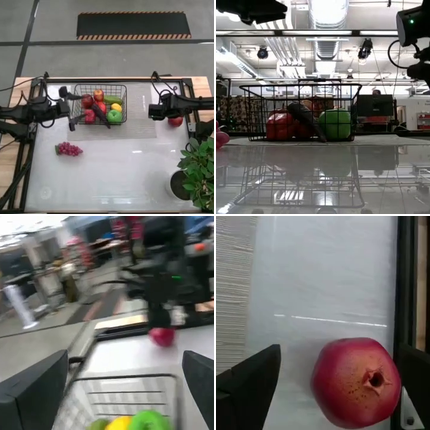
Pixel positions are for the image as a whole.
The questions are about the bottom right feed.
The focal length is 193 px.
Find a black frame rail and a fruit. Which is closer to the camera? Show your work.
Black frame rail: at (406, 305), depth ≈ 25.2 cm
Fruit: at (356, 382), depth ≈ 15.5 cm
Comparison: 15.5 < 25.2
Answer: fruit
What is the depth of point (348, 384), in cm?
15.5
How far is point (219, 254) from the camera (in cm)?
19.9
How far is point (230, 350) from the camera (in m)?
0.20
